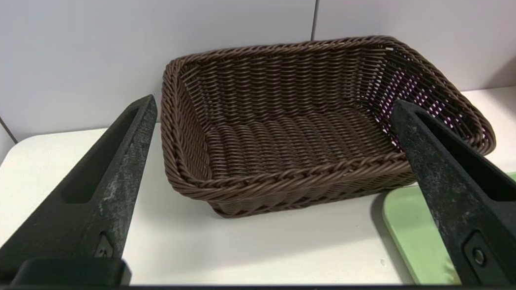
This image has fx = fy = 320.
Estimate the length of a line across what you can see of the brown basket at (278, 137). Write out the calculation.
Real size: about 29.9 cm
Edge pixels: (162, 142), (466, 99)
Apparent size = sqrt((466 - 162)^2 + (142 - 99)^2) = 307 px
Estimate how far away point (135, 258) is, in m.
0.303
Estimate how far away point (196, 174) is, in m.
0.305
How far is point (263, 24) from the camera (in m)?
0.372
